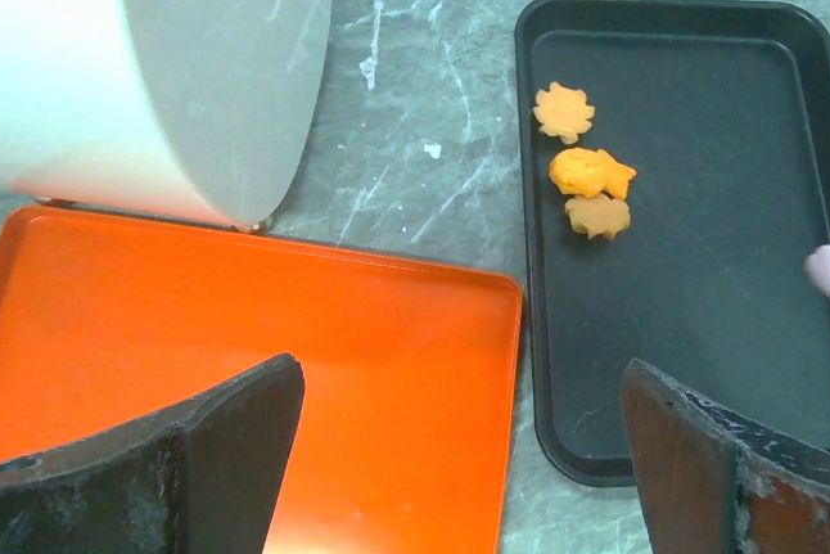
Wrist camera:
**To approach the white drum at pixel 131,91 from its side facing toward the gripper, should you come in from the left or right, in the camera's view?
A: right B: left**
A

**Of the white drum at pixel 131,91 and the flat orange lid at pixel 194,337, is the white drum at pixel 131,91 the one that isn't nearer the camera?
A: yes B: no**
B

**In pixel coordinates where y counts downward from the top row, which of the flat orange lid at pixel 194,337 or the white drum at pixel 131,91 has the smaller y value?
A: the flat orange lid B: the white drum**
B

